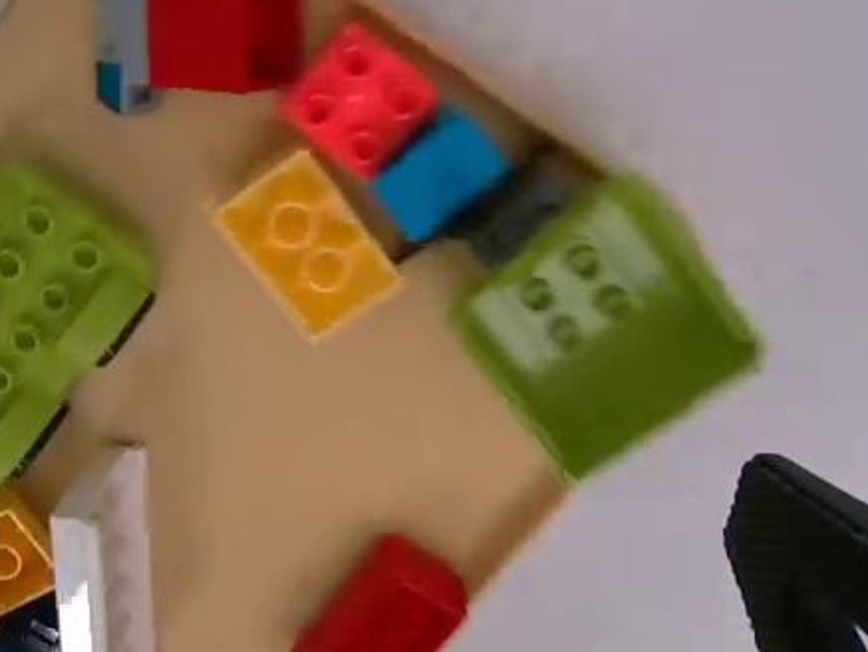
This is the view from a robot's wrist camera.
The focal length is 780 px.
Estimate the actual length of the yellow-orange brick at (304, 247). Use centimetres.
approximately 5.0 cm
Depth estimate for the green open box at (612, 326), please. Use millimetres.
approximately 217 mm
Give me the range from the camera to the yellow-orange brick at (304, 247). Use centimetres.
approximately 22.7 cm
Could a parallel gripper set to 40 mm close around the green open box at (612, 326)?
no
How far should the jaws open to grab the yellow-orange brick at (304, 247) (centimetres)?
approximately 3.4 cm
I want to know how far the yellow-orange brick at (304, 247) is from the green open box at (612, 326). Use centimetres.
approximately 9.0 cm
